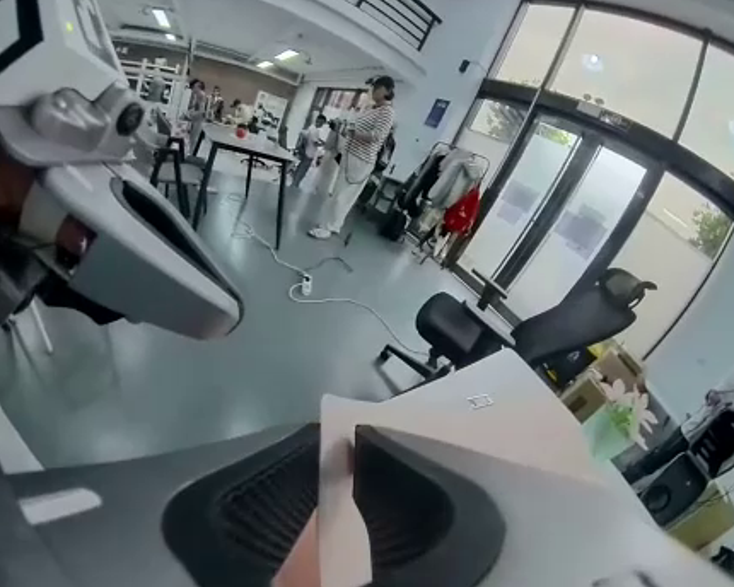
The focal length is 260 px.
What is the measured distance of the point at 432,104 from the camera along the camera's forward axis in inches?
131.94

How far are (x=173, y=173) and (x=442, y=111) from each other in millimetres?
3548

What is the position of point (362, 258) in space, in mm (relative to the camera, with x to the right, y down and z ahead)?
(-41, -357, 2592)

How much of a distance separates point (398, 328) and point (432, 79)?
155.86 inches

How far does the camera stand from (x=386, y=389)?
4.288ft

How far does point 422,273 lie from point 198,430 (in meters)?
2.664

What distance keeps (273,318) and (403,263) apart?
192.2cm

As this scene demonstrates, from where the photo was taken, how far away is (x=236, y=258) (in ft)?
5.429

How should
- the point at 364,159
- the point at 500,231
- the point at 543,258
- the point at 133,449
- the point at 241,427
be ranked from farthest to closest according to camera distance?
1. the point at 500,231
2. the point at 543,258
3. the point at 364,159
4. the point at 241,427
5. the point at 133,449

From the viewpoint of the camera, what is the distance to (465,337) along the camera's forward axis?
1072mm

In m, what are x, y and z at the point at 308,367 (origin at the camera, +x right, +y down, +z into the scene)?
(-0.286, 0.366, 1.207)

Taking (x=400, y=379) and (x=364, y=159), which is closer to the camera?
(x=400, y=379)

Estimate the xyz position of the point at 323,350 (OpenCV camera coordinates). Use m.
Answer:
(-0.231, 0.308, 1.340)

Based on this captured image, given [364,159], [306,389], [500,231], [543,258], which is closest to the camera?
[306,389]

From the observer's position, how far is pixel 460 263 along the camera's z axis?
138.42 inches

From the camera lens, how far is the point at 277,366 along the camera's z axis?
1130mm

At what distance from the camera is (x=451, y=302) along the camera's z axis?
1343 mm

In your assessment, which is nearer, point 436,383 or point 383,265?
point 436,383

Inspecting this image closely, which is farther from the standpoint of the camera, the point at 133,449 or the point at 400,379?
the point at 400,379

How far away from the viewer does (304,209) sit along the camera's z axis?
3.145 meters

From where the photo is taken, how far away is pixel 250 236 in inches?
77.97

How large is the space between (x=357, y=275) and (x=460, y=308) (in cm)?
108.6

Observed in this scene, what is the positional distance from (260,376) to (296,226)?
187.7 cm
